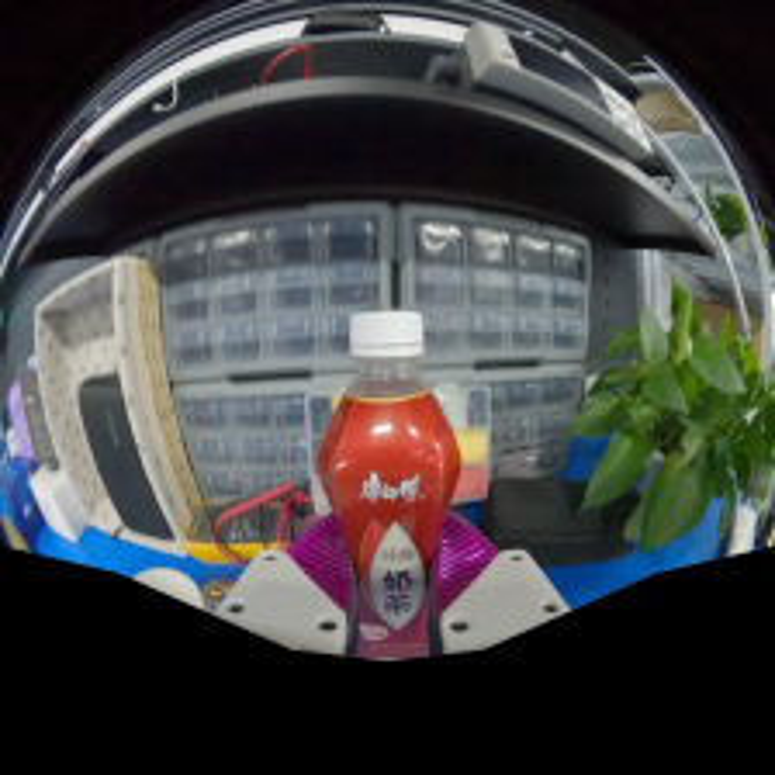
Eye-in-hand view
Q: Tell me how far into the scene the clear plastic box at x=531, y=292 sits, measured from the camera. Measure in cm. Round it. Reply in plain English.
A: The estimated depth of the clear plastic box at x=531, y=292 from the camera is 33cm.
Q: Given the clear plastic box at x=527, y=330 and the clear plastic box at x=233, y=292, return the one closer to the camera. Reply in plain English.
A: From the camera's viewpoint, the closer of the clear plastic box at x=527, y=330 and the clear plastic box at x=233, y=292 is the clear plastic box at x=233, y=292.
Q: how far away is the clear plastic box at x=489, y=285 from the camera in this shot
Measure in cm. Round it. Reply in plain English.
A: Along the camera's viewing axis, the clear plastic box at x=489, y=285 is 33cm out.
